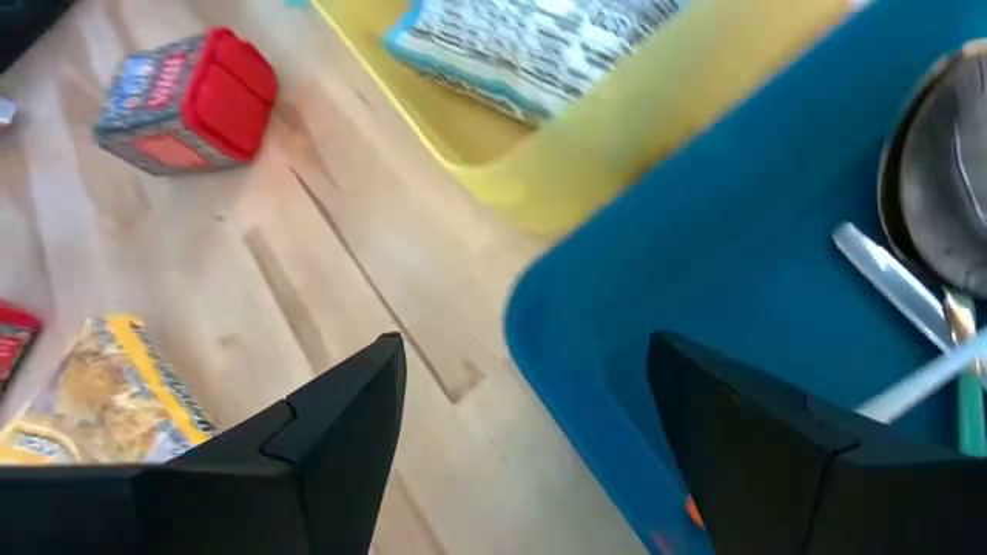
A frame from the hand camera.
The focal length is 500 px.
Viewed in portrait after an anticlockwise quarter-turn, does the green plastic handle at (x=972, y=390) lie toward the top or bottom? top
To fix the centring error on the green plastic handle at (x=972, y=390), should the camera be rotated right or left? right
Camera's-eye view: which sideways move, right or left, would risk hitting the spoon at (x=922, y=182)? right
